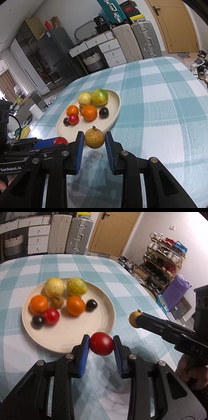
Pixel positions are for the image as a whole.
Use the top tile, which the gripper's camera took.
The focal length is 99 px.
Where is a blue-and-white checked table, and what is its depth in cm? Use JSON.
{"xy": [169, 112], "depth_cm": 16.5}
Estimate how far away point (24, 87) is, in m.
2.802
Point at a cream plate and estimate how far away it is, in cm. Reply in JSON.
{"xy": [113, 104], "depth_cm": 26.9}
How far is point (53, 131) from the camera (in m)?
0.322
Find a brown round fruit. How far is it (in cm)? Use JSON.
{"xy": [94, 139], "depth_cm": 11.8}
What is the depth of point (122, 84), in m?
0.336
